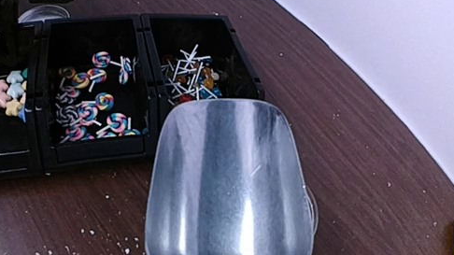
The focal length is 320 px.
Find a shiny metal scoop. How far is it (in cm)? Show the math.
Position in the image: (228, 236)
Edges: (146, 225), (311, 252)
Apparent size = sqrt((311 - 146)^2 + (252 - 225)^2) = 167 px
Physical size: about 5.7 cm
Depth = focal length * physical size / apparent size = 320 * 5.7 / 167 = 10.9 cm
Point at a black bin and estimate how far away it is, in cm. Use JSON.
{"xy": [70, 41], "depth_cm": 34.4}
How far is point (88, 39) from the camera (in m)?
0.354
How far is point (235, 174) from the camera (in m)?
0.130
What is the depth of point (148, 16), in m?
0.358
